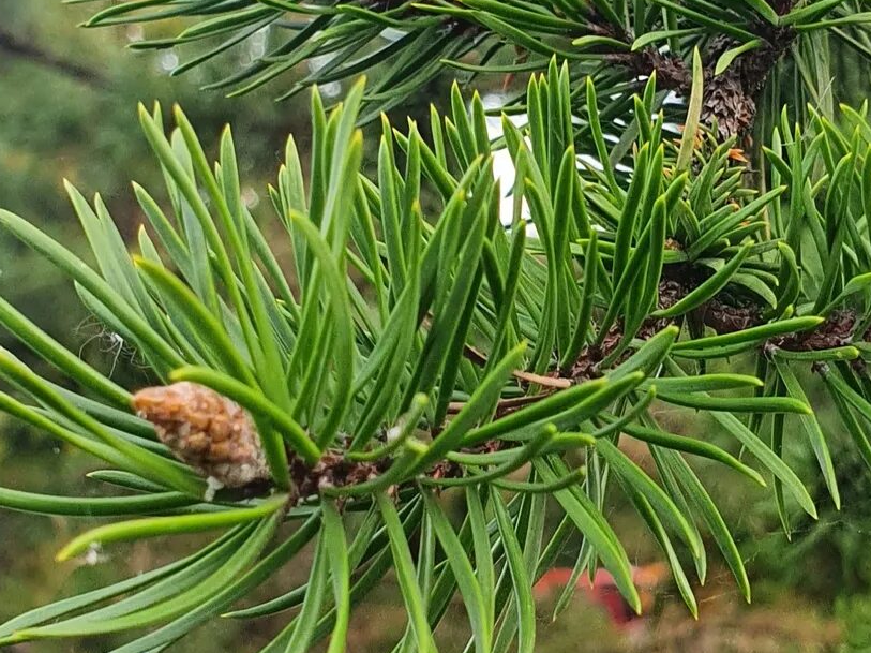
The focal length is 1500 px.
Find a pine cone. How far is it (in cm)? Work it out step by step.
Pixel: (205, 431)
Edges: (136, 390), (268, 477)
Span in the image = sqrt((268 - 136)^2 + (477 - 390)^2) = 158 px
Real span ≈ 1.7 cm
Distance from the camera = focal length * real span / span in the image = 1500 * 1.7 / 158 = 16.1 cm
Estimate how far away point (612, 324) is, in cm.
18.1
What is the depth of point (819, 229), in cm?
18.8
